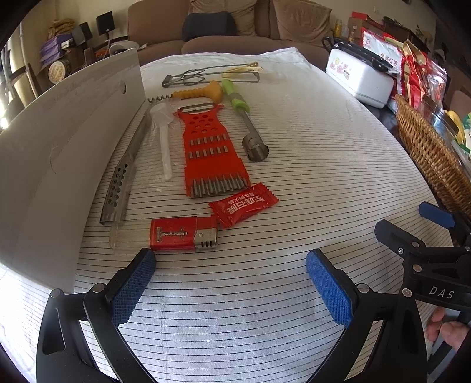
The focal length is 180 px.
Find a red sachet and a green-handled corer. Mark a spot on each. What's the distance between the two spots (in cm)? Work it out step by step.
Red sachet: pixel (239, 206), depth ~ 13.1 cm
Green-handled corer: pixel (255, 149), depth ~ 15.7 cm
Difference across the image ~ 5.1 cm
Depth difference = 15.7 - 13.1 = 2.6 cm
Total distance = sqrt(difference across the image**2 + depth difference**2) = sqrt(5.1**2 + 2.6**2) = 5.7 cm
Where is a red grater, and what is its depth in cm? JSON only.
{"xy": [215, 169], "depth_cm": 14.7}
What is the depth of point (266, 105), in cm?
23.5
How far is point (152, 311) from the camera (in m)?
0.090
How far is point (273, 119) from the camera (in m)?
0.212
